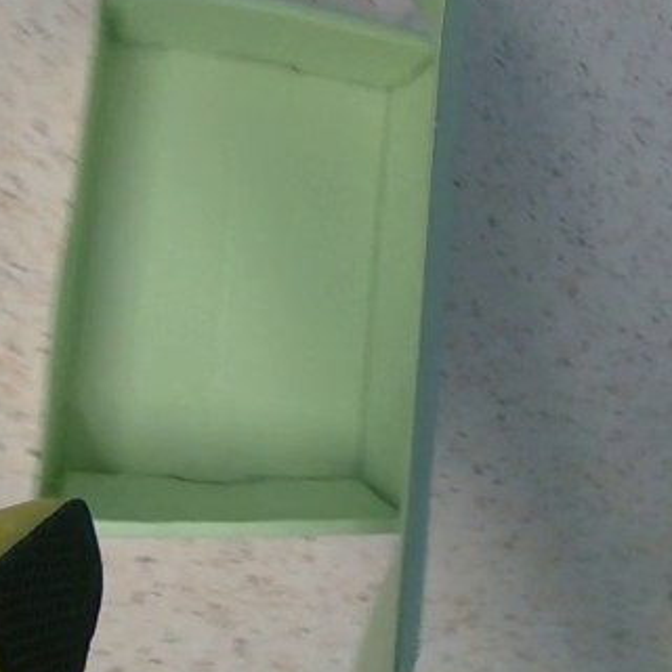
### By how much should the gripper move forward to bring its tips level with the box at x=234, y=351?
roughly 16.1cm

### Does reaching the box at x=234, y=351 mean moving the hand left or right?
left

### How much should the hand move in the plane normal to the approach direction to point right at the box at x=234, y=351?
6.0cm to the left, then 8.5cm down

